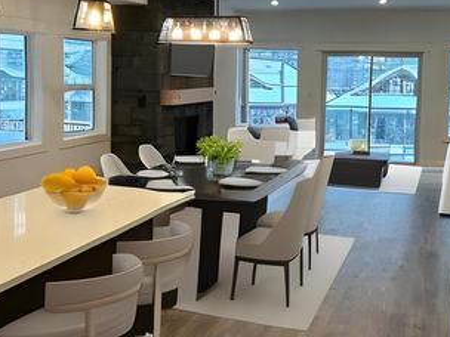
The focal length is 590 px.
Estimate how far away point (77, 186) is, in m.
2.75
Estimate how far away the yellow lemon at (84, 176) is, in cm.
277.1
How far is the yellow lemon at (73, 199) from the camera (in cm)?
272.7
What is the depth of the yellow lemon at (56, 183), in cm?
272.5
